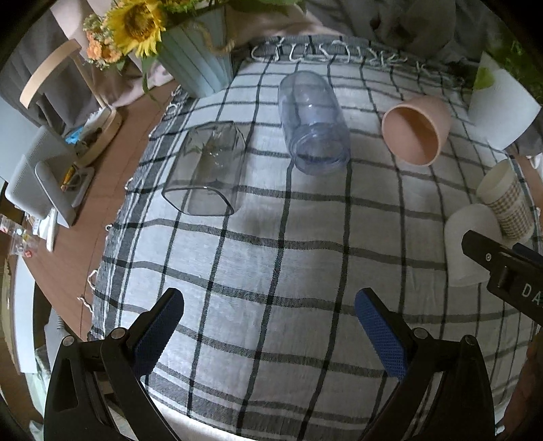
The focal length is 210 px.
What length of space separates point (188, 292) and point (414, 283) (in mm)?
219

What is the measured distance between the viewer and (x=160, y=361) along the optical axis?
0.554ft

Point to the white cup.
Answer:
(468, 222)

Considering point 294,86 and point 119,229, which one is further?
point 119,229

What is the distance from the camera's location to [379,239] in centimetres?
17.7

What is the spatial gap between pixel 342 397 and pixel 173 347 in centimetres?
17.2

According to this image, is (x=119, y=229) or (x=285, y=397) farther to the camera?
(x=119, y=229)

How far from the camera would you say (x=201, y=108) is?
0.301 metres

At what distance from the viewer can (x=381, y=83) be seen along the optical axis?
0.846ft

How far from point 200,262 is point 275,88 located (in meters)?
0.290

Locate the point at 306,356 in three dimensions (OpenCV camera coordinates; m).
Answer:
(0.032, 0.109, 0.153)

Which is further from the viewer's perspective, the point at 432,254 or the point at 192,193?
the point at 192,193

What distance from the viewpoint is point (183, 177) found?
0.173m

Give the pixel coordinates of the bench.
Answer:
(85, 217)

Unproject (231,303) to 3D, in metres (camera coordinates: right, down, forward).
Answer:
(-0.034, 0.068, 0.182)

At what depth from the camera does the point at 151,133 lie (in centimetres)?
30.7

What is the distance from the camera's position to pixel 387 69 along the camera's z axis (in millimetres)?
266

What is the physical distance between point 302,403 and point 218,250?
16.9 cm

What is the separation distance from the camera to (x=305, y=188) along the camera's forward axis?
0.686 ft
